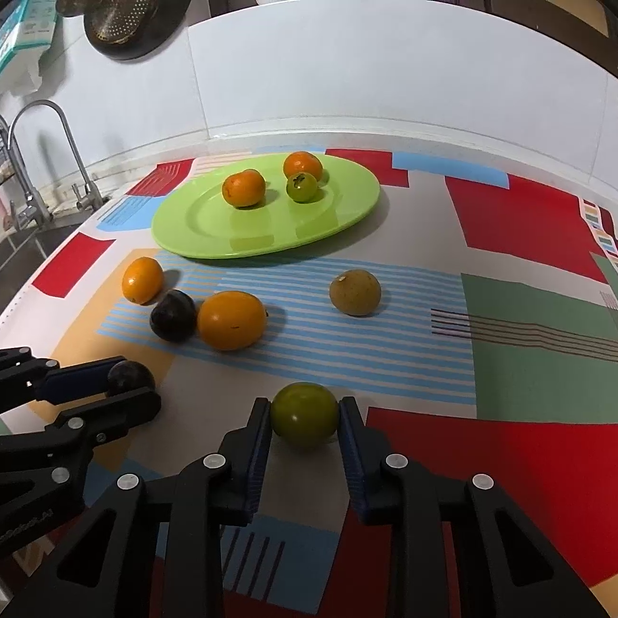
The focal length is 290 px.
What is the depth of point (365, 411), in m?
0.131
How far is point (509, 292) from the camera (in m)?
0.170
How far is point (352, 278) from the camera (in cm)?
15.4
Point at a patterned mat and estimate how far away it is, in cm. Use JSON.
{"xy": [538, 238], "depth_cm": 21.0}
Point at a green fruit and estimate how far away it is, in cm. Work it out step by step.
Location: (305, 416)
Opposite edges: (270, 415), (338, 415)
Size in pixels = 338 - 270 = 68 px
True size: about 2.6 cm
Depth = focal length * true size / size in pixels = 290 * 2.6 / 68 = 11.1 cm
